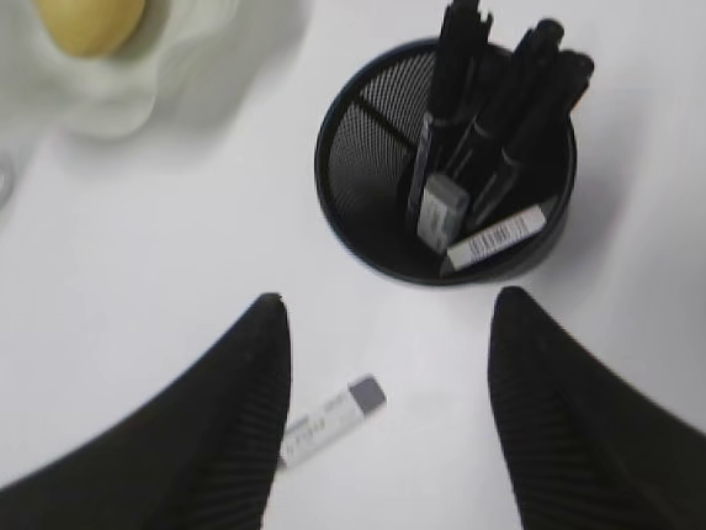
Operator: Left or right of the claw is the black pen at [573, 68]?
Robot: Right.
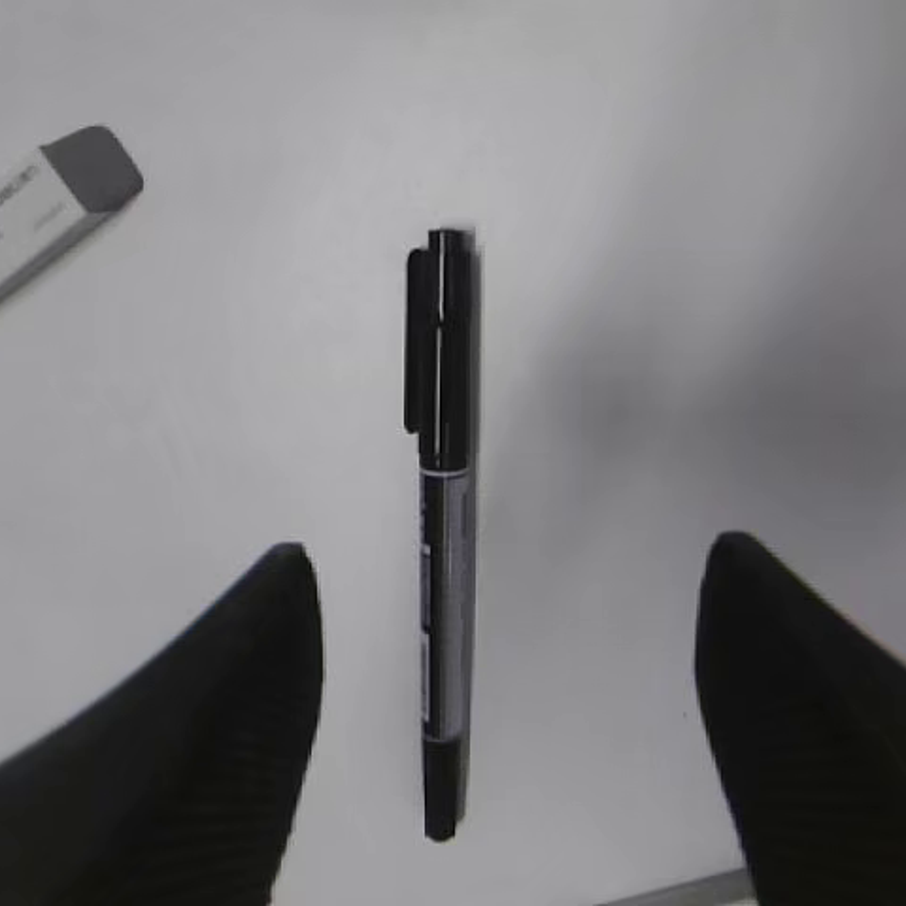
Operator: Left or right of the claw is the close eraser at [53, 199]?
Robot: Left.
